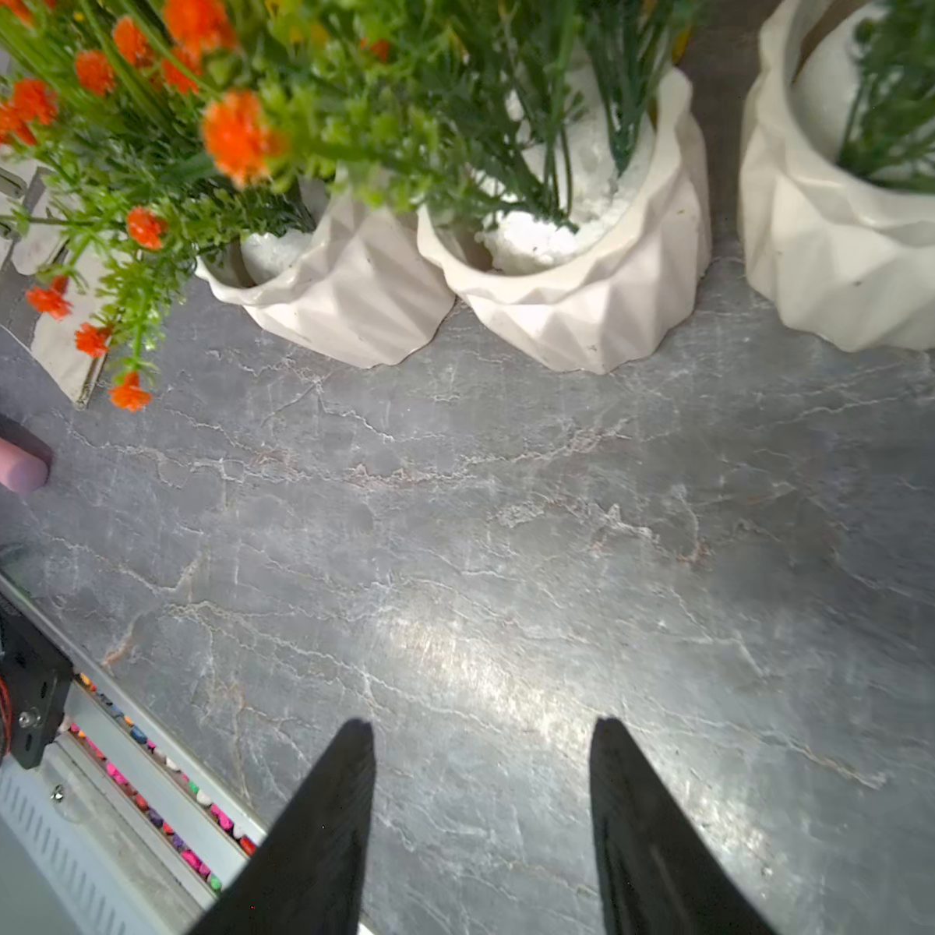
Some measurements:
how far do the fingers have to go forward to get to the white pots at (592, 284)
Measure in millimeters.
About 88 millimeters.
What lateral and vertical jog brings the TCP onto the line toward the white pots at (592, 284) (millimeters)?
31 millimeters to the right, then 62 millimeters up.
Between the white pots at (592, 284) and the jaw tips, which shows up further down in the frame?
The jaw tips.
